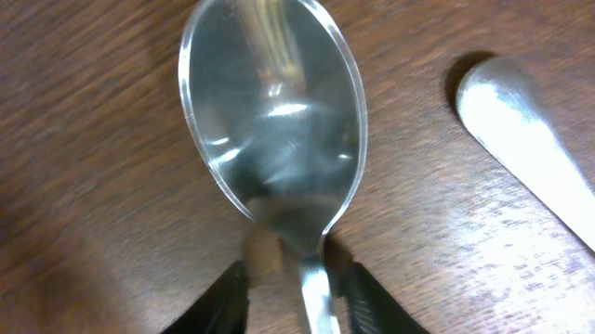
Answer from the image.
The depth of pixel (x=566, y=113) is 84 mm.
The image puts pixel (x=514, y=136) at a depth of 85 mm.
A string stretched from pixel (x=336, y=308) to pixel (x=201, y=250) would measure 49 mm.
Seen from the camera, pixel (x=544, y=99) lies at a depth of 84 mm.
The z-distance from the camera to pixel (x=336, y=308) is 101 mm.
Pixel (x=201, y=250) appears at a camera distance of 97 mm.
